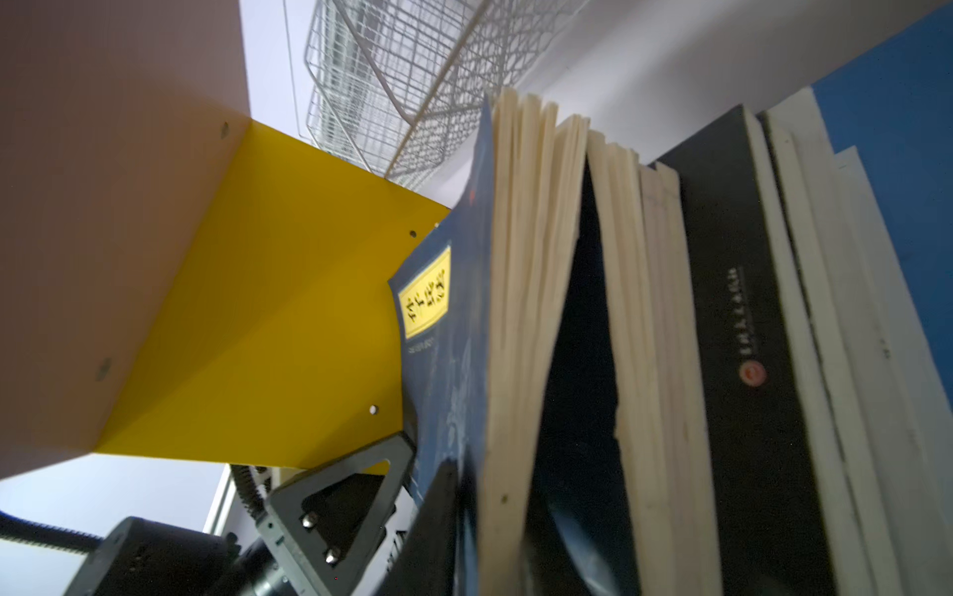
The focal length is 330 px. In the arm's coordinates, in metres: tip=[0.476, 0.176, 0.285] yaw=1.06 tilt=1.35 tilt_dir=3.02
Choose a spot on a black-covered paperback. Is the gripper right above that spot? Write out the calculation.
Black-covered paperback: pixel (743, 335)
Going straight down, the gripper lands at: (544, 485)
Gap right in the image ≈ 0.058 m
Gap up in the image ≈ 0.030 m
Image right, in the arm's axes = (cos(yaw), sin(yaw)) = (cos(1.06), sin(1.06)) = (0.489, 0.872)
Image up, in the arm's axes = (-sin(yaw), cos(yaw)) = (-0.872, 0.489)
Move = gap right × image right + gap up × image up = 0.058 × (0.489, 0.872) + 0.030 × (-0.872, 0.489) = (0.002, 0.065) m
Goal = tip + move = (0.476, 0.176) + (0.002, 0.065) = (0.478, 0.241) m
Length of the move = √(0.002² + 0.065²) = 0.065 m
Lined up (within 0.02 m)? 0.065 ≥ 0.02, so no
